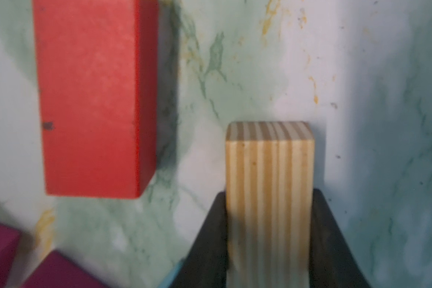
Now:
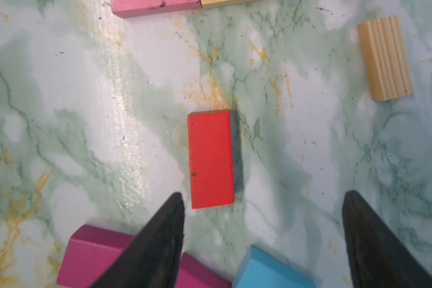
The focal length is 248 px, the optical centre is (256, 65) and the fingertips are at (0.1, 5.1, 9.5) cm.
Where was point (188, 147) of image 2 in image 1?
[39, 66]
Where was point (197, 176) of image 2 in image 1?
[56, 132]
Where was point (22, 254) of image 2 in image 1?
out of view
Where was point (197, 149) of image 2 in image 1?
[59, 73]
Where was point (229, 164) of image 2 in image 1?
[136, 120]
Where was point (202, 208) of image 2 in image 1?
[69, 196]
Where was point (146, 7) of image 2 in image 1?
out of view
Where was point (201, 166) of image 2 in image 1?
[67, 114]
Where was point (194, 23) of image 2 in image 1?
out of view
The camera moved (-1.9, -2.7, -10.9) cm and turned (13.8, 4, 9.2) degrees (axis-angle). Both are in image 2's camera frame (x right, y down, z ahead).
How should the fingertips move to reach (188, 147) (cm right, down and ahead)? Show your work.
In image 1: (39, 66)
Lens distortion: small
With the camera's turn undone = (39, 66) rotated by (-13.8, -4, -9.2) degrees = (3, 170)
Parallax in x = 3 - 188 = -185 px
Pixels from centre = 3 - 256 = -253 px
Depth = (focal length * move right - pixels from centre * move ahead) / parallax = (248 * (-1.9) - (-253) * (-10.9)) / (-185) = (-471.2 - 2757.7) / (-185) = -3228.9 / (-185) = 17.5 cm
Right of the camera: about -4.8 cm
Down from the camera: about 5.4 cm
From the fingertips = (right, down, depth) - fingertips = (-4.8, 5.4, 17.5) - (0.1, 5.1, 9.5) = (-4.9, 0.3, 8.0) cm
If I closed now, would that point be between the fingertips? no
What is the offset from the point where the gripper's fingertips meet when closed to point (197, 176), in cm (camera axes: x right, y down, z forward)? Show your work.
In image 1: (56, 132)
Lens distortion: small
With the camera's turn undone = (56, 132) rotated by (-13.8, -4, -9.2) degrees = (19, 250)
Parallax in x = 19 - 197 = -178 px
Pixels from centre = 19 - 256 = -237 px
Depth = (focal length * move right - pixels from centre * move ahead) / parallax = (248 * (-1.9) - (-237) * (-10.9)) / (-178) = (-471.2 - 2583.3) / (-178) = -3054.5 / (-178) = 17.2 cm
Right of the camera: about -4.1 cm
Down from the camera: about 7.2 cm
From the fingertips = (right, down, depth) - fingertips = (-4.1, 7.2, 17.2) - (0.1, 5.1, 9.5) = (-4.2, 2.1, 7.7) cm
If I closed now, would that point be between the fingertips? no
